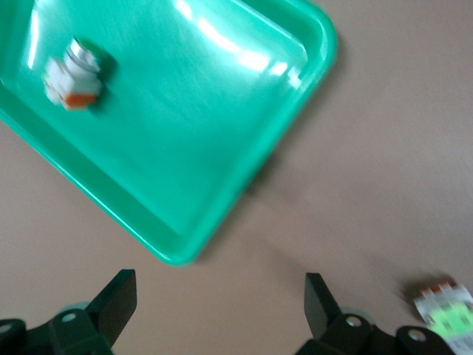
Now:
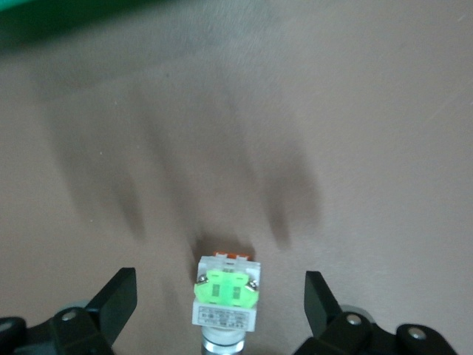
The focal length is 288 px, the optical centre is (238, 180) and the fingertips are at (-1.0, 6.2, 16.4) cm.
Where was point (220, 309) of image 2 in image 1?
[462, 338]
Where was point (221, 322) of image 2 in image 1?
[469, 347]
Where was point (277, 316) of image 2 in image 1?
out of view
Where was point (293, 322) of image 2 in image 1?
out of view
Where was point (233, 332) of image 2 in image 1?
out of view
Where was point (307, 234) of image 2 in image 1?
out of view
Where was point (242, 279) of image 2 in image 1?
[461, 307]
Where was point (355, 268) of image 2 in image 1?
out of view
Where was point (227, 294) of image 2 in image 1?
[458, 324]
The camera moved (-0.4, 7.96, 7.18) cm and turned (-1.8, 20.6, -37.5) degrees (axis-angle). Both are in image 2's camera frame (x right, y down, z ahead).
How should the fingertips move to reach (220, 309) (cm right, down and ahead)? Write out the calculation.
In image 1: (462, 338)
Lens distortion: small
Corrected for the turn = (462, 338) rotated by (1.8, -20.6, 37.5) degrees = (219, 368)
Parallax in y = 368 - 309 = 59 px
Pixels from centre = 368 - 180 = 188 px
Depth = (focal length * move down - pixels from centre * move ahead) / parallax = (288 * 7.96 - 188 * 7.18) / 59 = (2292.48 - 1349.84) / 59 = 942.64 / 59 = 16.0 cm
Right of the camera = (x - centre x) * depth / focal length = (220 - 238) * 16.0 / 288 = -1.0 cm
Down from the camera = (y - centre y) * depth / focal length = (309 - 180) * 16.0 / 288 = 7.2 cm
Offset = (right, down, depth) - fingertips = (-1.0, 7.2, 16.0) - (-1.0, 6.2, 16.4) = (0.0, 1.0, -0.4) cm
If I closed now, would that point be between the fingertips? yes
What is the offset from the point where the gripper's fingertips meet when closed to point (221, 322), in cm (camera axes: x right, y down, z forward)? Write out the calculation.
In image 1: (469, 347)
Lens distortion: small
Corrected for the turn = (469, 347) rotated by (1.8, -20.6, 37.5) degrees = (219, 377)
Parallax in y = 377 - 322 = 55 px
Pixels from centre = 377 - 180 = 197 px
Depth = (focal length * move down - pixels from centre * move ahead) / parallax = (288 * 7.96 - 197 * 7.18) / 55 = (2292.48 - 1414.46) / 55 = 878.02 / 55 = 16.0 cm
Right of the camera = (x - centre x) * depth / focal length = (221 - 238) * 16.0 / 288 = -0.9 cm
Down from the camera = (y - centre y) * depth / focal length = (322 - 180) * 16.0 / 288 = 7.9 cm
Offset = (right, down, depth) - fingertips = (-0.9, 7.9, 16.0) - (-1.0, 6.2, 16.4) = (0.1, 1.7, -0.4) cm
If I closed now, would that point be between the fingertips? maybe
